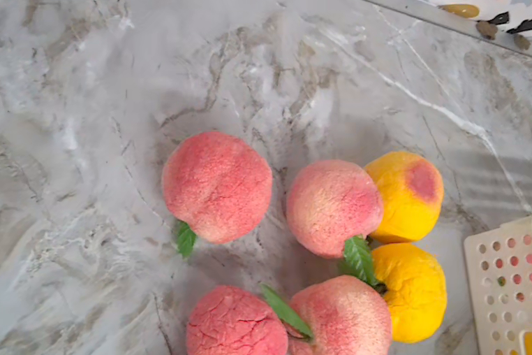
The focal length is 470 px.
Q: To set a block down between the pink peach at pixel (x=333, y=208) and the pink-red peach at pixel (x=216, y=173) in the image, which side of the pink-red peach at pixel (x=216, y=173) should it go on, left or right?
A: right
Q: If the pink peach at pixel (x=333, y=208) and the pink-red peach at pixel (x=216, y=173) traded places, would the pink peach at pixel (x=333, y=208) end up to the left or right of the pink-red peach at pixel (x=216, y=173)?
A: left
